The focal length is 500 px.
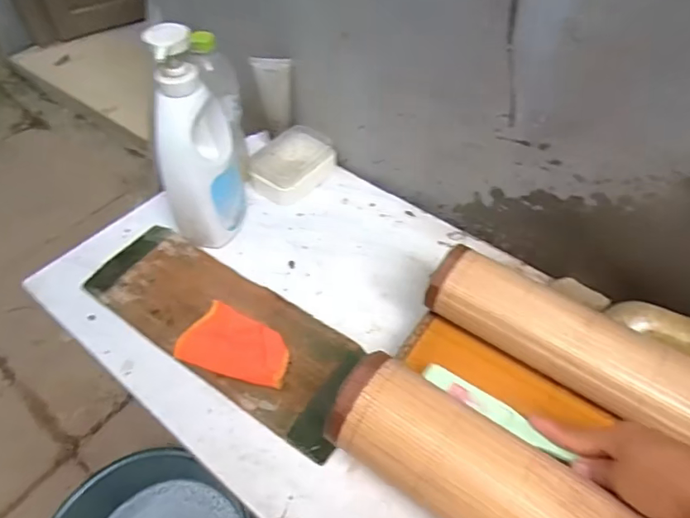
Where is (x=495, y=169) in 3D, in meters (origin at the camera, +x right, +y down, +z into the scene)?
(0.187, -0.111, 0.619)

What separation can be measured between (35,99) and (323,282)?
5.024 feet

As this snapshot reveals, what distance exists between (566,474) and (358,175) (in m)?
0.540

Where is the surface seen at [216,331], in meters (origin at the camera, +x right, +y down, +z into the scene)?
(-0.147, 0.083, 0.573)

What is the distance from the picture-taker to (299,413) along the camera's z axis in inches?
20.89

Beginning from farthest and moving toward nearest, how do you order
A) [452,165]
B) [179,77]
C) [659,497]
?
[452,165], [179,77], [659,497]

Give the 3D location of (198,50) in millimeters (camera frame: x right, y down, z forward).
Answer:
(-185, -262, 631)

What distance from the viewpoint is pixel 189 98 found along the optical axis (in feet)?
1.870

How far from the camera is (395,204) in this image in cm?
76.6

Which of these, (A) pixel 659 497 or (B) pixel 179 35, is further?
(B) pixel 179 35

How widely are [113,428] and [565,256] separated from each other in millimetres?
972

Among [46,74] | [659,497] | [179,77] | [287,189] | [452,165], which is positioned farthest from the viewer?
[46,74]

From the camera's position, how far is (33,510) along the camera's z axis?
842 millimetres

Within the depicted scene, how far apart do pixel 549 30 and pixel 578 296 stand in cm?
32.6

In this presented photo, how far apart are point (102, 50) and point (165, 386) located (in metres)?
1.504

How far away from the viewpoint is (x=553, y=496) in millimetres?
372

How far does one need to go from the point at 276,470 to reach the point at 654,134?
1.596 ft

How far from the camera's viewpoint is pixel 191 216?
2.114 ft

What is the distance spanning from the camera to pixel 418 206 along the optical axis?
764mm

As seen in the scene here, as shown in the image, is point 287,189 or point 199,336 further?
point 287,189

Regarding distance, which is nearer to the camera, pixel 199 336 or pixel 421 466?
pixel 421 466

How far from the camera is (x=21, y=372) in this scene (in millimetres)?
1037

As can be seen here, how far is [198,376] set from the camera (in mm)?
569
